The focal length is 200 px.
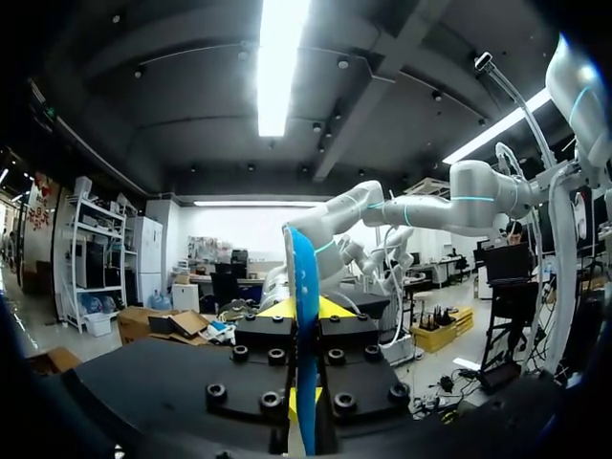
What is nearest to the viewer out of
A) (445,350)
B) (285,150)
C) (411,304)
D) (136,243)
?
(445,350)

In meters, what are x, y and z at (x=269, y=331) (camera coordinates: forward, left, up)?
(0.081, 0.018, -0.049)

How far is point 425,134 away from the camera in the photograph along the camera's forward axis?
10.676 ft

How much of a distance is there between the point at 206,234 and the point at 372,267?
443.1 centimetres

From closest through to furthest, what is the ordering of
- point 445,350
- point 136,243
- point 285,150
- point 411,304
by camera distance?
point 445,350 < point 411,304 < point 136,243 < point 285,150

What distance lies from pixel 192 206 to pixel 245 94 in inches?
136.18

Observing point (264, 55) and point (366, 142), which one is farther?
point (366, 142)

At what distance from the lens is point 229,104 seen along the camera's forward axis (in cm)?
255.5

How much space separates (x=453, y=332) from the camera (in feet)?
5.140

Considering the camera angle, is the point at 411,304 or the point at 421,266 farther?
the point at 421,266

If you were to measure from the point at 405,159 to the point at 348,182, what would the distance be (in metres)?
1.581

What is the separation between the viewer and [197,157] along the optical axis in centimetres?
386.5

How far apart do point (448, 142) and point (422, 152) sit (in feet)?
2.277

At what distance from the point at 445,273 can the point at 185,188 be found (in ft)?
25.056

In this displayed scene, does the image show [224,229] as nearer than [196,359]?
No

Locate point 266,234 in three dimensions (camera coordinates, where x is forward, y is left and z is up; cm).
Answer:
(487.2, 102.1, -25.9)

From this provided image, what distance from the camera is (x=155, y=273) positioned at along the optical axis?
3254mm

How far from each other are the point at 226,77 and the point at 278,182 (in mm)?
2879

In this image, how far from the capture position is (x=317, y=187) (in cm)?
484.6

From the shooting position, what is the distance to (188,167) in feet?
13.820

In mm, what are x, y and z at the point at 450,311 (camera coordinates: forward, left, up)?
(1842, -1742, -1065)

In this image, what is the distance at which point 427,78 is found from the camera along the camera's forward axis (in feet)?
6.362

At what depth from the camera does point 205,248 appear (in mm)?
4530
